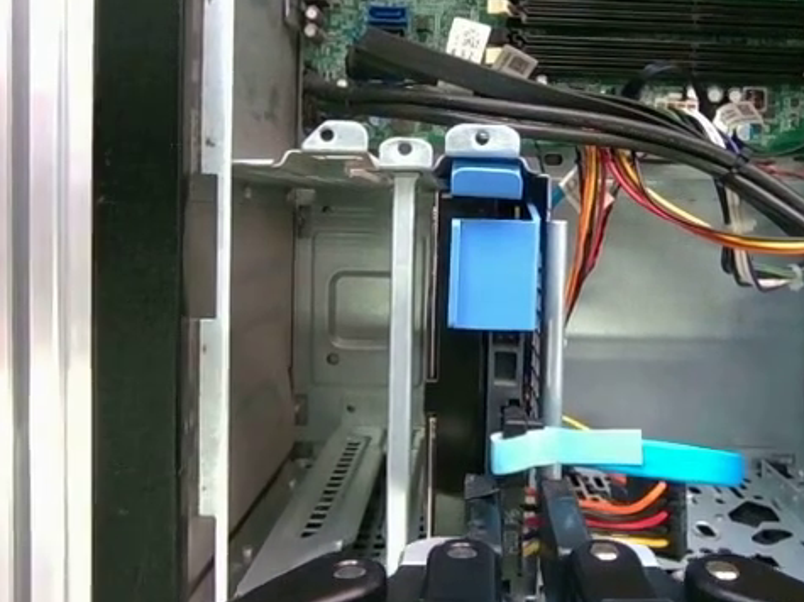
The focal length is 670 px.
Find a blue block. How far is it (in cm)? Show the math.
Position in the image: (493, 251)
Opposite edges: (494, 220), (494, 330)
Span in pixels = 330 − 220 = 110 px
Actual span ≈ 2.6 cm
Distance = focal length × actual span / span in pixels = 670 × 2.6 / 110 = 15.8 cm
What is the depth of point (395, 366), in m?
0.161
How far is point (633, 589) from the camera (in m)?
0.096
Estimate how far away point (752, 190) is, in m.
0.237
